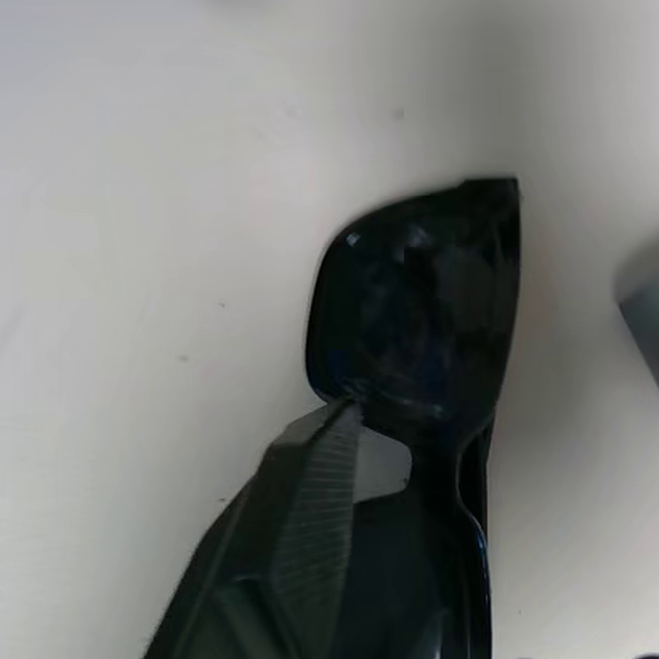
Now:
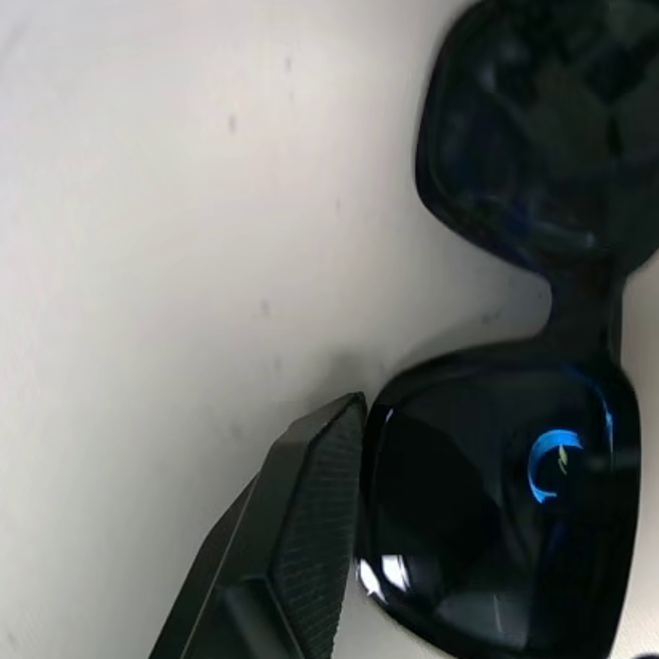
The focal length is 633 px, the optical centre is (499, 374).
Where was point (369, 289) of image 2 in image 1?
hidden
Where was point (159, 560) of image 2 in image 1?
out of view
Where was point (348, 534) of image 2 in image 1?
on the gripper
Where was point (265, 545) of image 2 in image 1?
on the gripper
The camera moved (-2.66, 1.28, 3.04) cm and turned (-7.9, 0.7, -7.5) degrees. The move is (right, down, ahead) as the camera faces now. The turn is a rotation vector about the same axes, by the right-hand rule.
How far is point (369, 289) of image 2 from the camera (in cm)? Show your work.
Match in image 1: hidden, so can't triangulate
Depth by eye ≈ 13.8 cm
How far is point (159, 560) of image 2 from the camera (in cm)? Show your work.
Match in image 1: out of view, so can't triangulate
Depth by eye ≈ 13.4 cm
